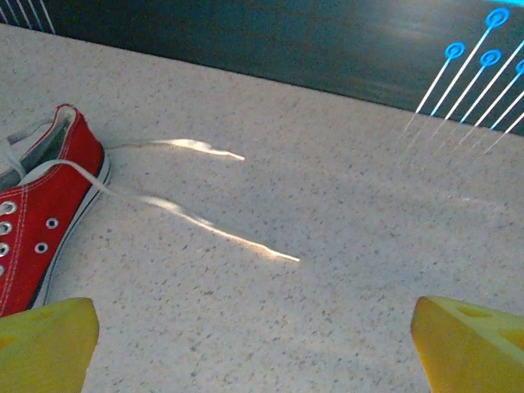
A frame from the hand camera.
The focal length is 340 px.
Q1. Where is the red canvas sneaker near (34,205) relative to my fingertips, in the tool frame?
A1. Left 6.6 in; down 2.1 in; forward 6.1 in

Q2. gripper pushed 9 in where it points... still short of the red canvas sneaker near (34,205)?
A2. No

